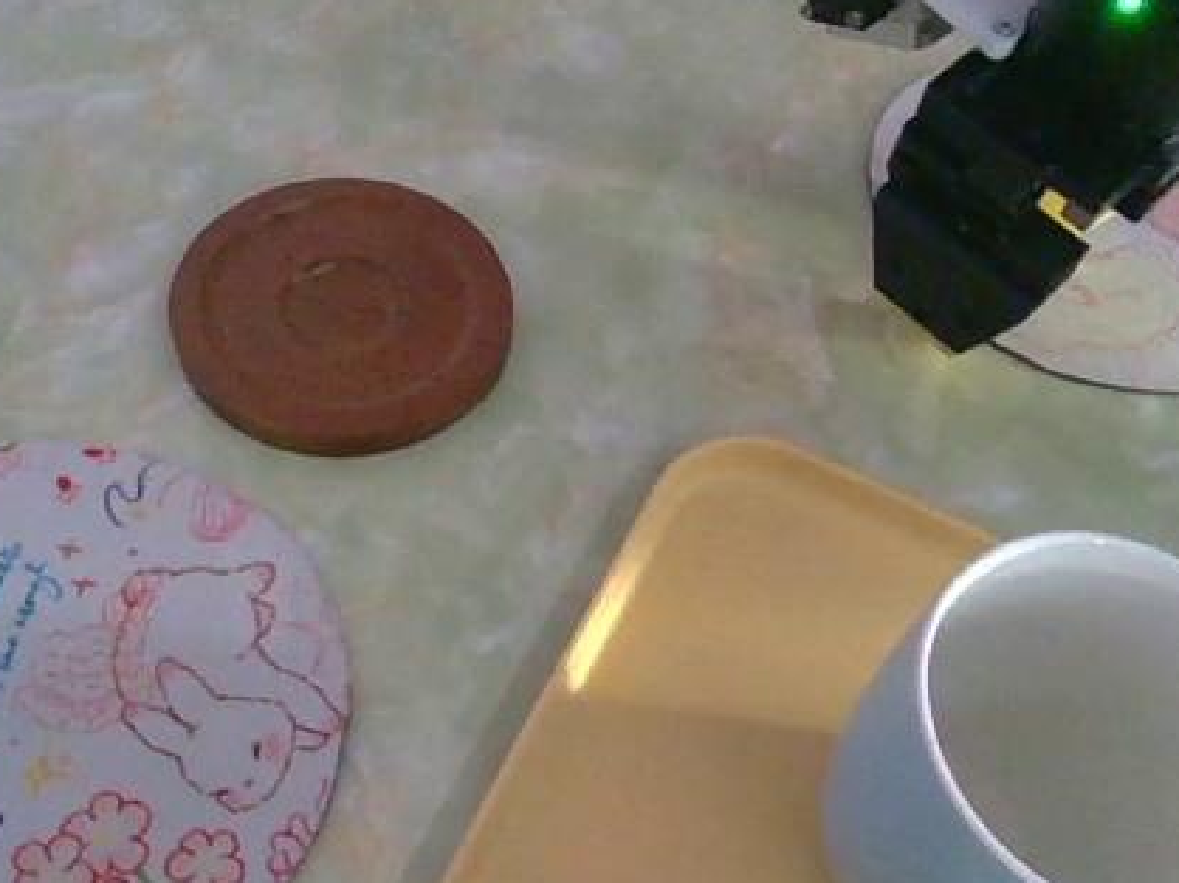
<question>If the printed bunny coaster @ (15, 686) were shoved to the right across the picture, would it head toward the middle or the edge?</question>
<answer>The middle.</answer>
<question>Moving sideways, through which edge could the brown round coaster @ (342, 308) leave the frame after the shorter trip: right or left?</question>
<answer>Left.</answer>
